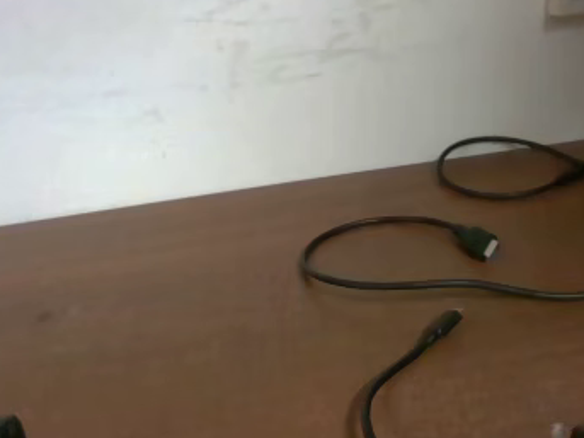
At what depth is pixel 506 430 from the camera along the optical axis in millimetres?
292

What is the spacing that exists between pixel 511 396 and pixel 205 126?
1.359ft

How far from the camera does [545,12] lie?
22.58 inches

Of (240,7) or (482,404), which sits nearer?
(482,404)

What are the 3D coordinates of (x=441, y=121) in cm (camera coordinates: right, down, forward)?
(16.7, -10.7, 61.8)

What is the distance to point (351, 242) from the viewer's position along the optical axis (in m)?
0.49

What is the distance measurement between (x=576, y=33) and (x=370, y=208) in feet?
0.96

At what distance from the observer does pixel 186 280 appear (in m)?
0.47

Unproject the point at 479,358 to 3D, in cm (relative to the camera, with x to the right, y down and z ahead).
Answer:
(11.9, 8.9, 34.4)

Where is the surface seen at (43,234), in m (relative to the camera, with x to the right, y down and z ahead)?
(-0.266, 0.017, 0.593)

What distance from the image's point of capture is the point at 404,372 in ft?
1.12

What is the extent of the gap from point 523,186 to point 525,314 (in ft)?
0.70

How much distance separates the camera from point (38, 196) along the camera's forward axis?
0.62 metres

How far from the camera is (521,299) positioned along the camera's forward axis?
0.39m

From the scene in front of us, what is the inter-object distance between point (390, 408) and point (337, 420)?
3.2cm

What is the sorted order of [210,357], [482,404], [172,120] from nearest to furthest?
[482,404] → [210,357] → [172,120]

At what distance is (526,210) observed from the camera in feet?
1.67

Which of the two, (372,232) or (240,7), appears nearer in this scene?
(372,232)

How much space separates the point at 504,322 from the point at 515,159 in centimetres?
29.3

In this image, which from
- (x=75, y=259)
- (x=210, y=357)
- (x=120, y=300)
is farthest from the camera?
(x=75, y=259)

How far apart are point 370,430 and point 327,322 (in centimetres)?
10.8

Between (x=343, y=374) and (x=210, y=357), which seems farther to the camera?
(x=210, y=357)

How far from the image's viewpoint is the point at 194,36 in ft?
1.83
